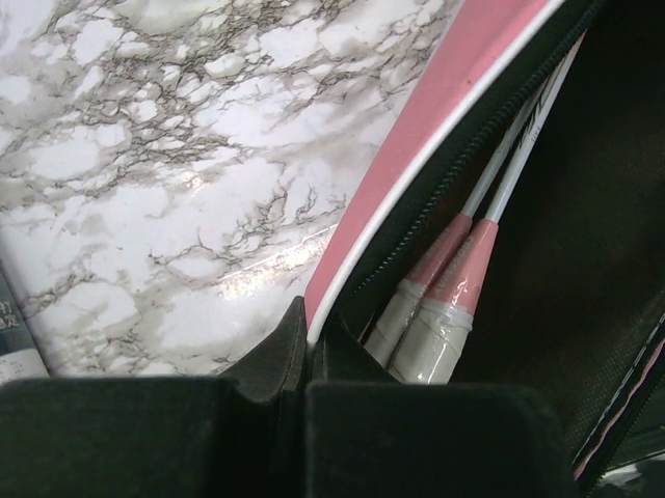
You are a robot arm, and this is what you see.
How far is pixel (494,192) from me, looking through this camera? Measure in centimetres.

21.2

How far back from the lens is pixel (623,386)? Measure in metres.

0.167

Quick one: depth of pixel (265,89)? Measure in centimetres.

38.8

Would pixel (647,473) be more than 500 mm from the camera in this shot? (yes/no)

No

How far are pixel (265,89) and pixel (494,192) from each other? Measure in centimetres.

26.3

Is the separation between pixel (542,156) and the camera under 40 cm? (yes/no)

Yes

